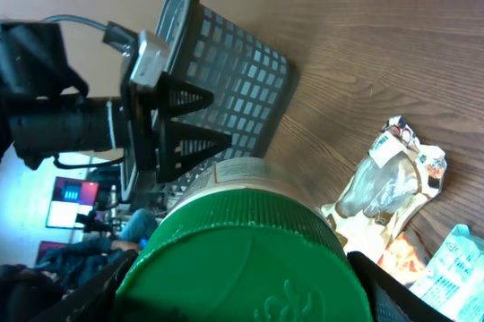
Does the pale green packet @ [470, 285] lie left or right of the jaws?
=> Right
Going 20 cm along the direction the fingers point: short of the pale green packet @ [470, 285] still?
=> No
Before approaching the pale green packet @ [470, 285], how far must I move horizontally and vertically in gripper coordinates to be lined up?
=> Right 21.6 cm, down 16.1 cm
